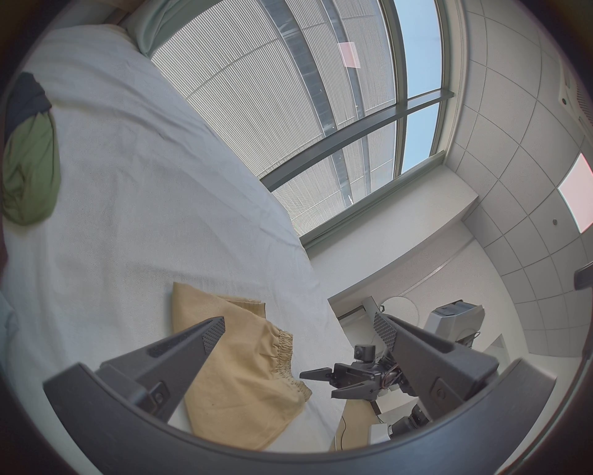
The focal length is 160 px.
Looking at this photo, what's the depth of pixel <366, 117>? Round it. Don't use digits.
one hundred twenty-four centimetres
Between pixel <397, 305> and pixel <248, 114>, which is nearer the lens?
pixel <248, 114>
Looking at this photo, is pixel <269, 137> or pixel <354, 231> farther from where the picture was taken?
pixel <354, 231>
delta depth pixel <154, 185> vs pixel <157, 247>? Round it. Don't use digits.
four centimetres
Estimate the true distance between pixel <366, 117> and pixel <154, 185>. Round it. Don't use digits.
one hundred seventy-four centimetres
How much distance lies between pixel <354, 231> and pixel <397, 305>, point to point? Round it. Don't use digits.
one hundred thirty-nine centimetres
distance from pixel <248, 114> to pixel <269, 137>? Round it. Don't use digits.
twenty-five centimetres
